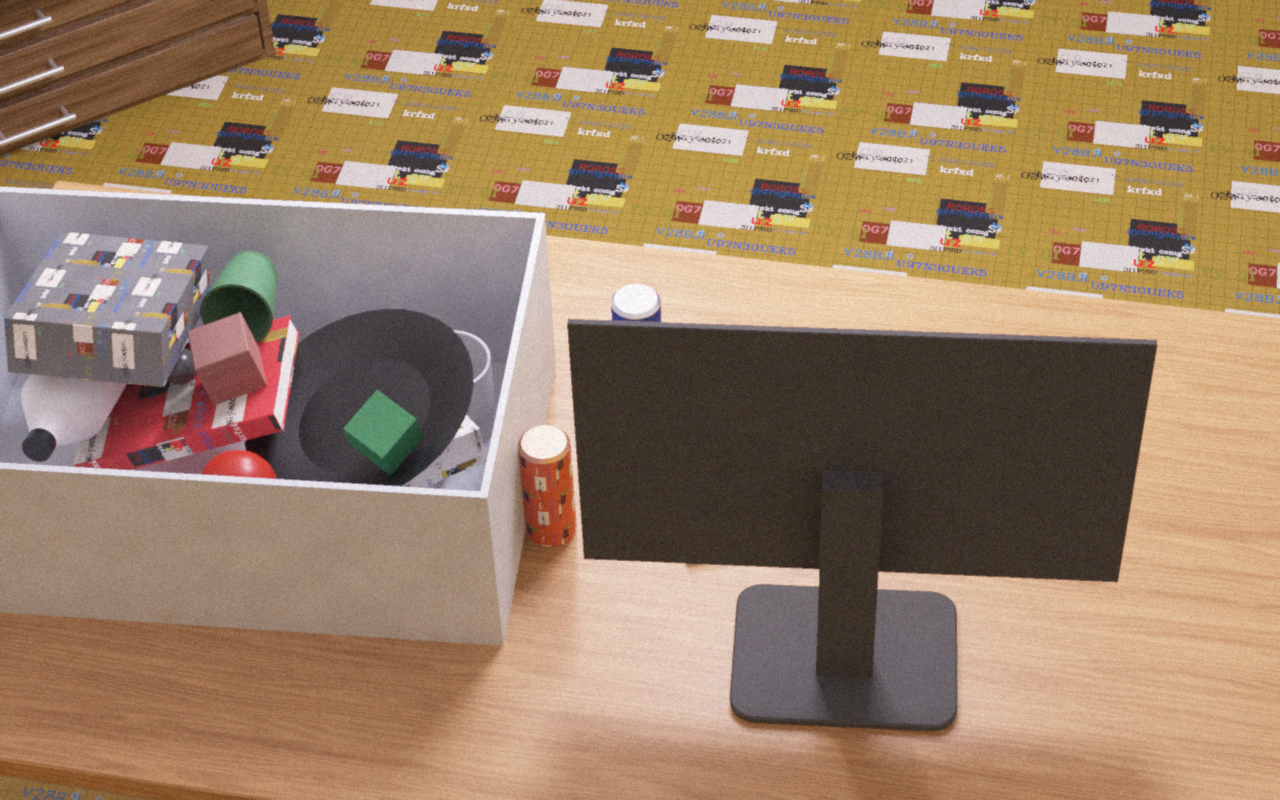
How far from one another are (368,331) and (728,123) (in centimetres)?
151.6

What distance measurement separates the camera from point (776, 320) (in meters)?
2.780

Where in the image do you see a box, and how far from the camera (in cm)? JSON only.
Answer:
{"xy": [107, 309], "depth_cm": 246.0}

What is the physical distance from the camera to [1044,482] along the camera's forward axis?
7.316 feet

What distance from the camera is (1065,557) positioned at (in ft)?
7.547

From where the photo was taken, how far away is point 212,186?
392.2 centimetres

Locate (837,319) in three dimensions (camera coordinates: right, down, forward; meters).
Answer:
(0.221, -0.090, 2.778)

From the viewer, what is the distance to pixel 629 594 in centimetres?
250.8

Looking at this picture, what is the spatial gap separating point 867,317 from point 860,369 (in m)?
0.638

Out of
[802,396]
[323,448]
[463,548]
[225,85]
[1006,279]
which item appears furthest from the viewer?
[225,85]

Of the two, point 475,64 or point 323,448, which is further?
point 475,64

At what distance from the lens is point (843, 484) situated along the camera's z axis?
222.6 cm

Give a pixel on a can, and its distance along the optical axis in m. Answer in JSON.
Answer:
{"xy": [547, 486], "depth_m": 2.483}

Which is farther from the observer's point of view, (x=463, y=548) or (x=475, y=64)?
(x=475, y=64)

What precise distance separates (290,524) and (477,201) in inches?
61.89

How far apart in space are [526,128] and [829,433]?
1.885 m

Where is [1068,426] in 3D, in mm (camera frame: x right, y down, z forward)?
(376, 23, 2176)

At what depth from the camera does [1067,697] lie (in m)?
2.400

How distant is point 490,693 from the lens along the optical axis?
7.956 ft
